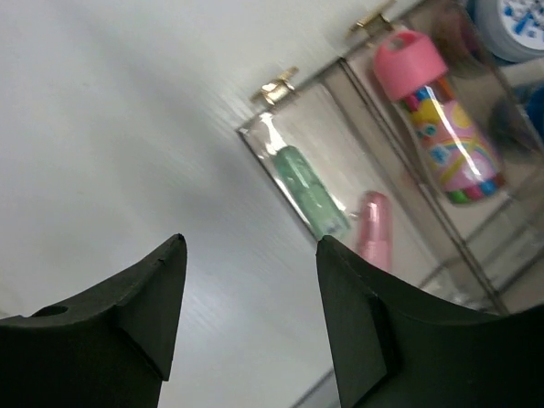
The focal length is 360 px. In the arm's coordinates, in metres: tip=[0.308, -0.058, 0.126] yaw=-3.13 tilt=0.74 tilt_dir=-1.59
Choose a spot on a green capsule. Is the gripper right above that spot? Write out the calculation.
Green capsule: pixel (315, 202)
Going straight down, the gripper lands at: (248, 198)
Offset right in the image ≈ 0.055 m
Offset up in the image ≈ -0.004 m
Image right, in the arm's axes = (cos(yaw), sin(yaw)) = (cos(-3.13), sin(-3.13)) = (-1.000, -0.012)
Image up, in the arm's axes = (-sin(yaw), cos(yaw)) = (0.012, -1.000)
Move = offset right · image right + offset up · image up = 0.055 · (-1.000, -0.012) + (-0.004) · (0.012, -1.000) = (-0.055, 0.003) m
Goal = tip + move = (0.308, -0.058) + (-0.055, 0.003) = (0.253, -0.055) m
Distance to move = √((-0.055)² + 0.003²) = 0.055 m
Lined up (within 0.02 m)? 0.055 ≥ 0.02, so no
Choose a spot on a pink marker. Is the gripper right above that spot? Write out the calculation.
Pink marker: pixel (374, 241)
Going straight down, the gripper lands at: (248, 198)
Offset right in the image ≈ 0.106 m
Offset up in the image ≈ -0.037 m
Image right, in the arm's axes = (cos(yaw), sin(yaw)) = (cos(-3.13), sin(-3.13)) = (-1.000, -0.012)
Image up, in the arm's axes = (-sin(yaw), cos(yaw)) = (0.012, -1.000)
Move = offset right · image right + offset up · image up = 0.106 · (-1.000, -0.012) + (-0.037) · (0.012, -1.000) = (-0.106, 0.036) m
Goal = tip + move = (0.308, -0.058) + (-0.106, 0.036) = (0.202, -0.022) m
Distance to move = √((-0.106)² + 0.036²) = 0.112 m
Lined up (within 0.02 m)? 0.112 ≥ 0.02, so no
